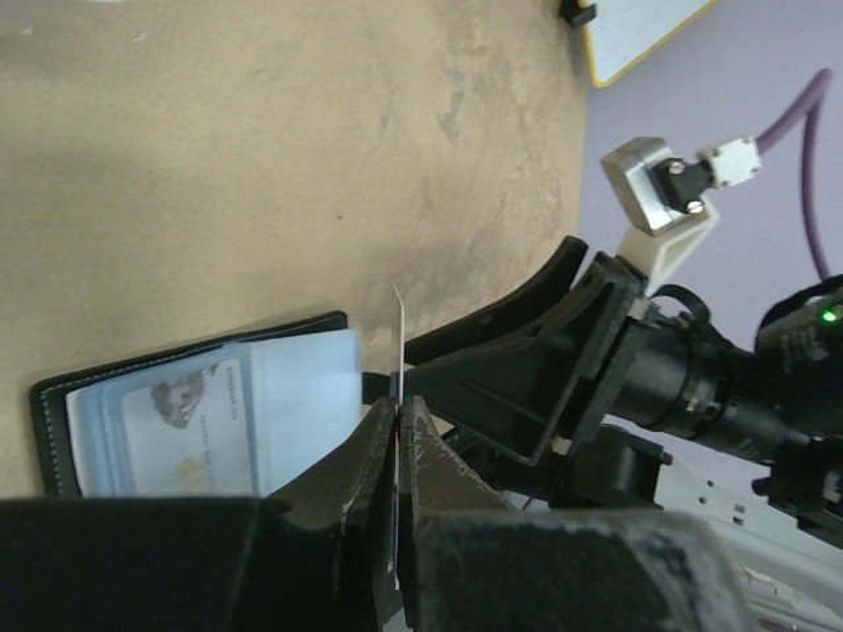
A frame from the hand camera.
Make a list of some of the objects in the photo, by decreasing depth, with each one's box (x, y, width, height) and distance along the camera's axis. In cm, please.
1. white board: [584, 0, 133, 87]; 56.7 cm
2. black leather wallet: [29, 311, 319, 187]; 17.1 cm

